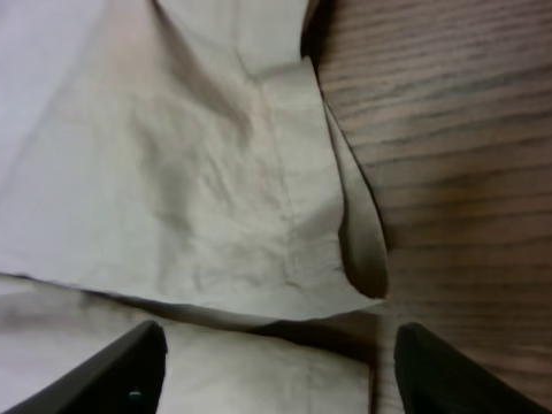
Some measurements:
Comparing the spot at pixel column 67, row 274 with the spot at pixel column 501, row 291, the nearer to the camera is the spot at pixel column 501, row 291.
From the lens, the spot at pixel column 117, row 370 is about 2.7 inches away.
Looking at the spot at pixel column 84, row 205 and the spot at pixel column 475, row 199, the camera sits closer to the spot at pixel column 475, row 199.
The depth of the spot at pixel column 441, row 282 is 6.7 inches.
The real-world distance between the spot at pixel column 354, row 200 and the spot at pixel column 475, row 199 is approximately 2.0 inches.
A straight line from the spot at pixel column 117, row 370 to the spot at pixel column 84, row 205 would be 7.8 inches long.
From where the picture was taken, the spot at pixel column 354, row 200 is about 7.0 inches away.
A straight line from the spot at pixel column 441, row 282 to the spot at pixel column 501, row 291 would be 1.0 inches long.
